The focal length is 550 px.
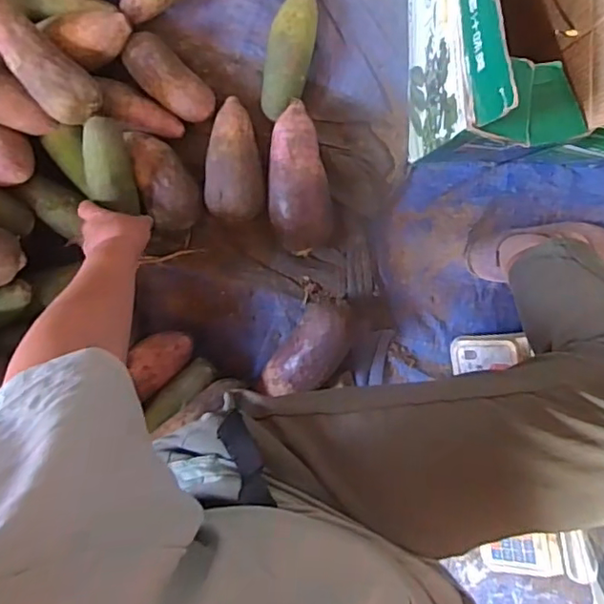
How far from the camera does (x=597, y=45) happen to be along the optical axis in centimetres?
49.7

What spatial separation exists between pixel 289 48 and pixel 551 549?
2.463 feet

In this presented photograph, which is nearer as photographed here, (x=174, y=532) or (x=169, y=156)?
(x=174, y=532)

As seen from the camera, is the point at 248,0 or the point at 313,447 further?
the point at 248,0

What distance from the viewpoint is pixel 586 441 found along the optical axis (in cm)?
36.6

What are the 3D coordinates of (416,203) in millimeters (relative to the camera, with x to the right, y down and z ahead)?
(170, -148, 786)

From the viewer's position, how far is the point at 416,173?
0.783m

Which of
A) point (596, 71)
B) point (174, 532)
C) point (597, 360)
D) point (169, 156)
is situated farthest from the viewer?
point (169, 156)

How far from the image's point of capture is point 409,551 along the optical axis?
426mm

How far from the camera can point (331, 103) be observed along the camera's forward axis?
2.492 feet

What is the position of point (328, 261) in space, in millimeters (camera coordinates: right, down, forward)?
(40, -62, 781)

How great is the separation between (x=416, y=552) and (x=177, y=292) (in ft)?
1.587

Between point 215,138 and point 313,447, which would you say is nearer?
point 313,447

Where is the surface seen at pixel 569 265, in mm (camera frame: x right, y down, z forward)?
(271, -39, 537)

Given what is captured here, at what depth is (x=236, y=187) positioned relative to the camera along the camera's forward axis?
70.0cm

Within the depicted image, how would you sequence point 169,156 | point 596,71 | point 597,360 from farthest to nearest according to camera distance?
point 169,156 > point 596,71 > point 597,360

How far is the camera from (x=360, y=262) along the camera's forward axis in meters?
0.783

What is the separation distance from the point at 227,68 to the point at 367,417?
0.552 m

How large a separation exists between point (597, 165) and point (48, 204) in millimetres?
758

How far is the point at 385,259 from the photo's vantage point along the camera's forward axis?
0.789 m

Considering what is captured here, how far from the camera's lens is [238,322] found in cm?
80.1

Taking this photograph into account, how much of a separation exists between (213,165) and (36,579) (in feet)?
1.953

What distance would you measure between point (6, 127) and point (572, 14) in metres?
0.664
